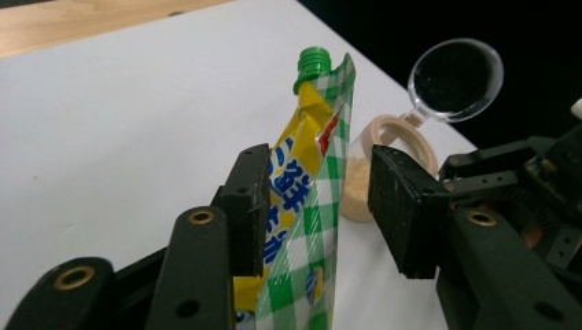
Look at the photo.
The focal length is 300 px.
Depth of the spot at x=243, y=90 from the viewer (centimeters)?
36.8
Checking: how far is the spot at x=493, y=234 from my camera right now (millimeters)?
64
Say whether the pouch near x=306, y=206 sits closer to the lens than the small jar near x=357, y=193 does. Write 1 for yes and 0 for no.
1
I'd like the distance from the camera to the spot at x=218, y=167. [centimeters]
29.3
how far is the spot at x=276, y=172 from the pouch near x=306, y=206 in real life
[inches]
3.2
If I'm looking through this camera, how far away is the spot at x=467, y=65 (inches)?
11.0
